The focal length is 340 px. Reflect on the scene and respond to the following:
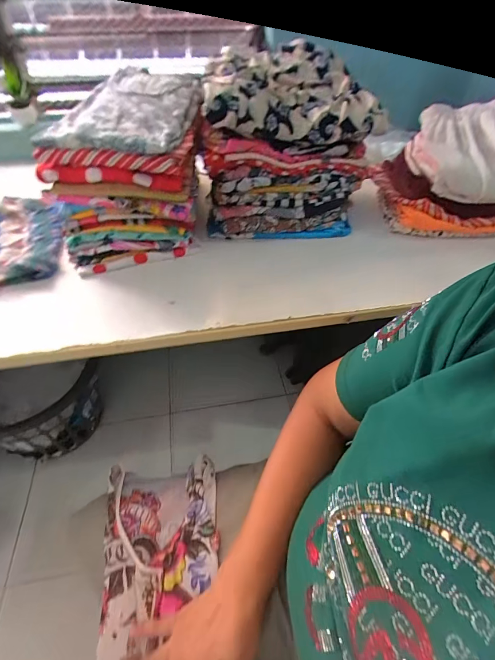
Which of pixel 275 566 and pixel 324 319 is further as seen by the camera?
pixel 324 319

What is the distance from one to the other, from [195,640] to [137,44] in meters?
1.196

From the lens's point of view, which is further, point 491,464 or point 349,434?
point 349,434

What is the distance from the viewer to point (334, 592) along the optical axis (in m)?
0.257

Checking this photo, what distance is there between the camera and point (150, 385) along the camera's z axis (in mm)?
1090

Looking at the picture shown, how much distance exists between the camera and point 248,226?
575mm

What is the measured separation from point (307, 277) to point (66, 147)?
0.425 m

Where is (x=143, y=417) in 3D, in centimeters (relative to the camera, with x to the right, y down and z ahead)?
(-33.8, 28.6, 111.9)

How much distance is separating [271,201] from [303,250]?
4.07 inches

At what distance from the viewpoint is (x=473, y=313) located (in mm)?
238

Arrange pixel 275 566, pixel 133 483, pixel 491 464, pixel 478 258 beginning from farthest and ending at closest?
pixel 478 258 → pixel 133 483 → pixel 275 566 → pixel 491 464

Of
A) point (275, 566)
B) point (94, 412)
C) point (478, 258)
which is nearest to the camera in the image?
point (275, 566)

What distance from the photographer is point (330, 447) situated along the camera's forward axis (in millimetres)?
395

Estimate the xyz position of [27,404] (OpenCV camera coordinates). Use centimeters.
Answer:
(-55.6, 18.9, 86.9)

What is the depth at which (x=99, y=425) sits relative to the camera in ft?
3.515

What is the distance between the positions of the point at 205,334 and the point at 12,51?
839mm

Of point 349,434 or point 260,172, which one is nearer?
point 349,434

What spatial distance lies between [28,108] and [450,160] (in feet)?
3.041

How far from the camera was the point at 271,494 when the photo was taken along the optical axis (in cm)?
38.6

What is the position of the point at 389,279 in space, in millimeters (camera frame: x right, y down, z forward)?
(264, -93, 641)

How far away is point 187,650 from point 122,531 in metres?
0.153

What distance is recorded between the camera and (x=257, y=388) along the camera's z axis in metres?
1.171

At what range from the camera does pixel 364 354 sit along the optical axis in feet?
1.120
